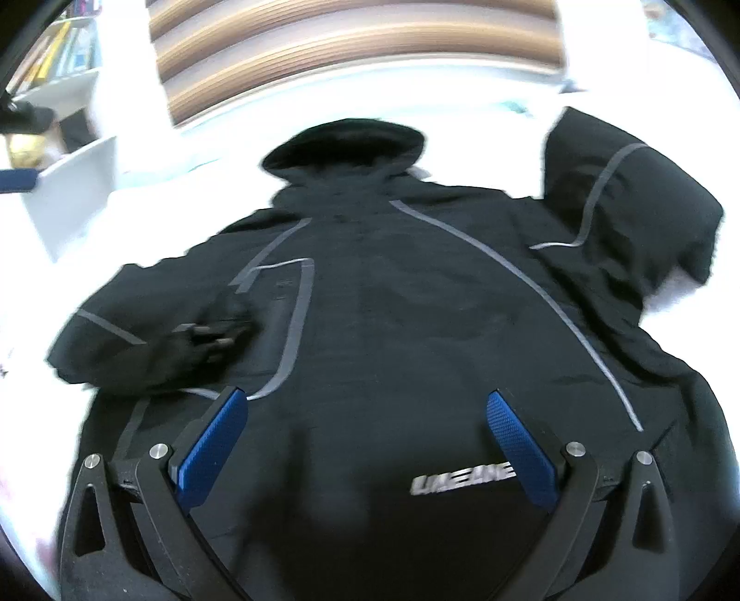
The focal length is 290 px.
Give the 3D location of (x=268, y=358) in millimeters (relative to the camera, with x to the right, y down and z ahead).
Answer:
(-79, 38, 208)

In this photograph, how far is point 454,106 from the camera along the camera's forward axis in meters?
0.696

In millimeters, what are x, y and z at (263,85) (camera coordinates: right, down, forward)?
(-323, -677, 613)

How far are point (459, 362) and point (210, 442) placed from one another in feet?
0.523

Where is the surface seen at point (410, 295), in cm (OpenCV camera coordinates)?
(3.3, -1.1, 23.6)

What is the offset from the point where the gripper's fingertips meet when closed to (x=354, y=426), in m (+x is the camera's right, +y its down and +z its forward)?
(-0.010, 0.031, 0.024)

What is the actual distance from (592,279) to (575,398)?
0.099 meters

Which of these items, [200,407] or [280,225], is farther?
[280,225]

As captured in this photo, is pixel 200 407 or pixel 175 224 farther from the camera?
pixel 175 224

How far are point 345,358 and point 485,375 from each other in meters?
0.097

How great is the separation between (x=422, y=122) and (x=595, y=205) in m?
0.736

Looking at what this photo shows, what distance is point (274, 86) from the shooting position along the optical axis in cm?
62.7

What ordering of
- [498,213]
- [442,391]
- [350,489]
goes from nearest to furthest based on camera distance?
[350,489] < [442,391] < [498,213]

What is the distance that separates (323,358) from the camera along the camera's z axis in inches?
7.75

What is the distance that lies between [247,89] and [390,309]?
85.7 centimetres

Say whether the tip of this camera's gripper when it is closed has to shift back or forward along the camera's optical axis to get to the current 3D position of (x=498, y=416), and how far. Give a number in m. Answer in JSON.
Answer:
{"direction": "back", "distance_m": 0.033}

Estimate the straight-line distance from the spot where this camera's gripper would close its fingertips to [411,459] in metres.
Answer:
0.051

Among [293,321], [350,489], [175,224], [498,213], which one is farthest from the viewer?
[175,224]

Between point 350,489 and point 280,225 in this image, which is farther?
point 280,225

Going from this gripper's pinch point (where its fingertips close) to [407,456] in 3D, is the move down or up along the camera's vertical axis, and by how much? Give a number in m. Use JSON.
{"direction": "down", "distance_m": 0.044}

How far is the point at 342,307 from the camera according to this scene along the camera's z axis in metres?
0.235

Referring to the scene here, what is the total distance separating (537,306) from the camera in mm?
207

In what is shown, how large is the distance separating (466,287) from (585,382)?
0.130 meters

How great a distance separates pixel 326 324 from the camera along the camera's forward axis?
222 mm

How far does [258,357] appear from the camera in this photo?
0.693 ft

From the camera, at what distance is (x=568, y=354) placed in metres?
0.176

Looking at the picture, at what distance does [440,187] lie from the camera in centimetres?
35.0
